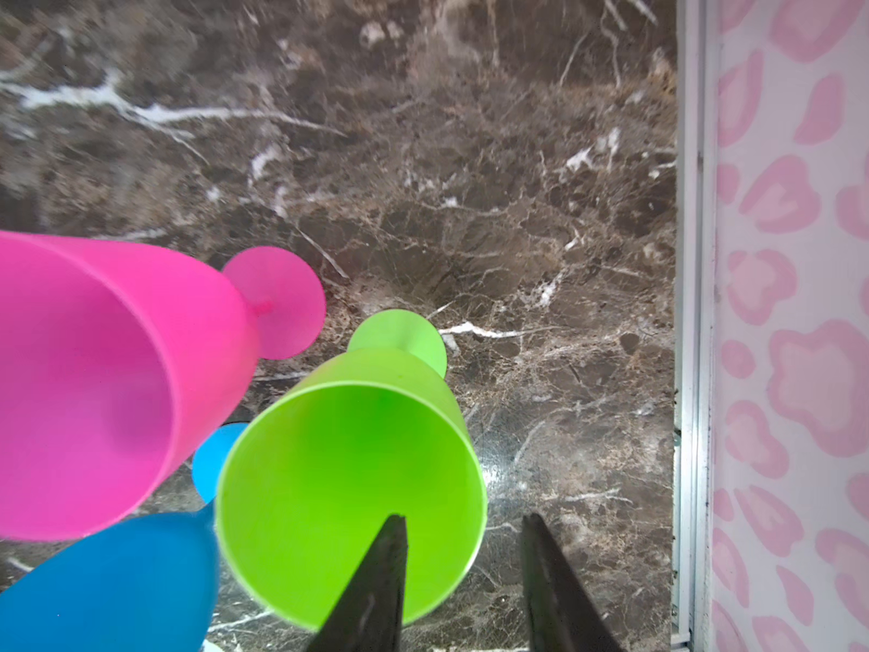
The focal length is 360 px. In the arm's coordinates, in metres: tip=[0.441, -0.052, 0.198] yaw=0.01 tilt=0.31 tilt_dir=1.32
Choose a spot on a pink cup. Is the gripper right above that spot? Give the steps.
Pink cup: at (105, 411)
Going straight down, the gripper lands at: (437, 357)
Error right in the image ≈ -0.138 m
Error up in the image ≈ 0.010 m (measured parallel to the ground, though from here the point appears below the landing spot)
Image right, in the arm's axes = (cos(yaw), sin(yaw)) = (cos(0.01), sin(0.01)) = (1.000, 0.010)
Image up, in the arm's axes = (-sin(yaw), cos(yaw)) = (-0.010, 1.000)
Move = error right * image right + error up * image up = -0.138 * (1.000, 0.010) + 0.010 * (-0.010, 1.000) = (-0.138, 0.009) m
Target = tip + move = (0.441, -0.052) + (-0.138, 0.009) = (0.303, -0.043) m
Length of the move = sqrt((-0.138)^2 + 0.009^2) = 0.138 m
Lined up (within 0.02 m)? 0.138 >= 0.02, so no
